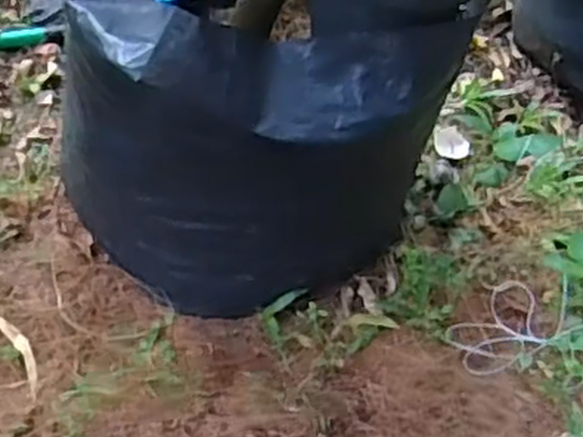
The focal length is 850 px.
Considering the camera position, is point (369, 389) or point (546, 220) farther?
point (546, 220)

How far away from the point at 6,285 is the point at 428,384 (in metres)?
0.392

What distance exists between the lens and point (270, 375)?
765mm

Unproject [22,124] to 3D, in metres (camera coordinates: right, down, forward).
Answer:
(-0.292, -0.102, 0.925)

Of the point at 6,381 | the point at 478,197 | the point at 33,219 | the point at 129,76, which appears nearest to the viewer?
the point at 129,76

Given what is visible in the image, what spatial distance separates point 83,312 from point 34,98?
0.294 metres

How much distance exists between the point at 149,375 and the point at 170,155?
217mm

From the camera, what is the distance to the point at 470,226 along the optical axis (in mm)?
901

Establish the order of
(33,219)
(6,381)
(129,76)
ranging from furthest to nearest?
(33,219) → (6,381) → (129,76)

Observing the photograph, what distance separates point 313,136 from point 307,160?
0.025 meters

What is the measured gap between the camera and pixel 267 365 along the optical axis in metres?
0.773

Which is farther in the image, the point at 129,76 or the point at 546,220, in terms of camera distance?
the point at 546,220

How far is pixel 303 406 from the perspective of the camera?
74.1 centimetres

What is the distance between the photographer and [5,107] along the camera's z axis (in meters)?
0.939

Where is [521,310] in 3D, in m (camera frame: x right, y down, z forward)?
(0.225, 0.090, 0.837)

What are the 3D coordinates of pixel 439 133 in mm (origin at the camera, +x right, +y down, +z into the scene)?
(167, -96, 959)

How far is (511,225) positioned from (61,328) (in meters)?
0.470

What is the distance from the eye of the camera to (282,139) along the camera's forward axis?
0.618 metres

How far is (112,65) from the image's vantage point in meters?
0.616

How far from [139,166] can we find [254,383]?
224 millimetres

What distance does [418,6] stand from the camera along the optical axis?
588 millimetres

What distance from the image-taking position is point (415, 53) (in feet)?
2.039

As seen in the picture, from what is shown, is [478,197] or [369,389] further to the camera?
[478,197]
